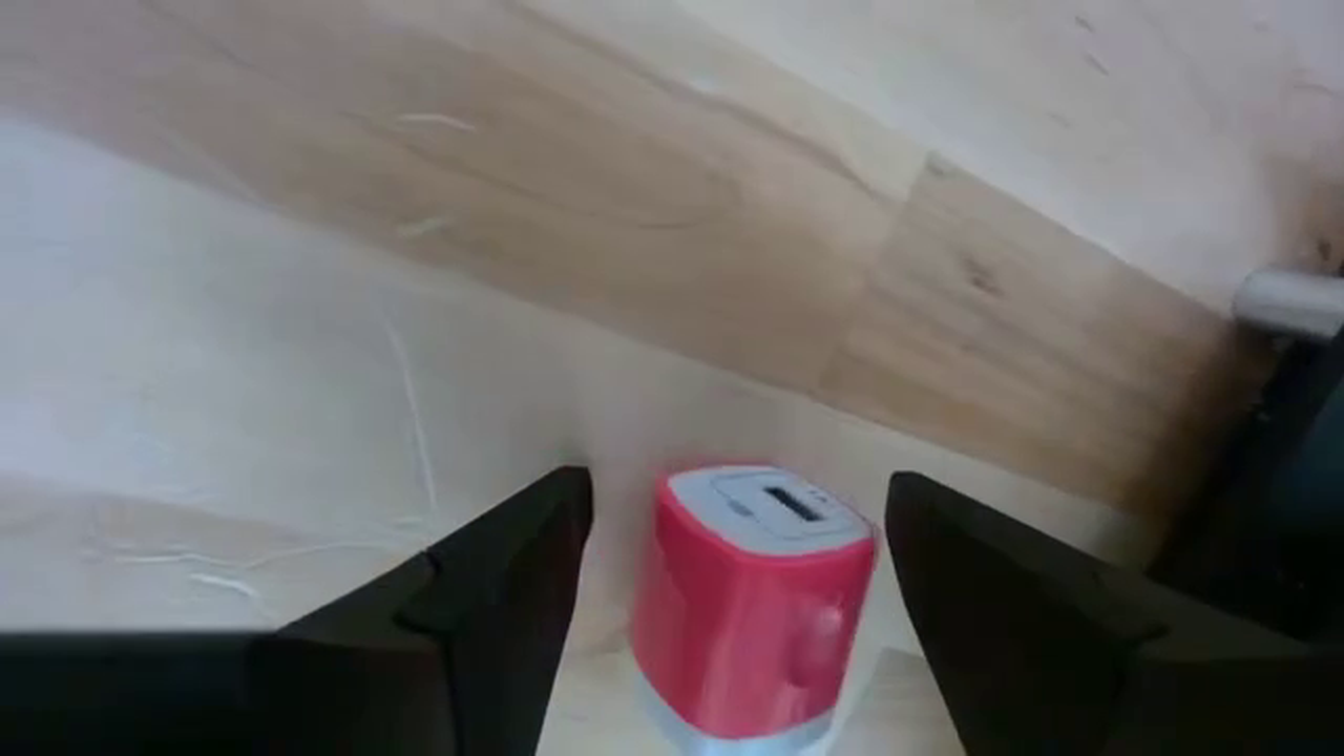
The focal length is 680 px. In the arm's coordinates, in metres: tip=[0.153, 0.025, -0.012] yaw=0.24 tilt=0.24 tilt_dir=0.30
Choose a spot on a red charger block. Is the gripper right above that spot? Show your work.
Red charger block: at (763, 549)
Spot straight below the gripper: (736, 498)
Gap right in the picture ≈ -0.004 m
Gap up in the picture ≈ 0.006 m (measured in the arm's xy plane; from this camera angle, the point appears below the landing spot)
Picture right, in the arm's axes = (cos(yaw), sin(yaw)) = (cos(0.24), sin(0.24)) = (0.971, 0.238)
Picture up, in the arm's axes = (-sin(yaw), cos(yaw)) = (-0.238, 0.971)
Move = gap right × picture right + gap up × picture up = -0.004 × (0.971, 0.238) + 0.006 × (-0.238, 0.971) = (-0.005, 0.005) m
Target = tip + move = (0.153, 0.025) + (-0.005, 0.005) = (0.148, 0.030) m
Length of the move = √((-0.005)² + 0.005²) = 0.007 m
Lined up (within 0.02 m)? 0.007 < 0.02, so yes
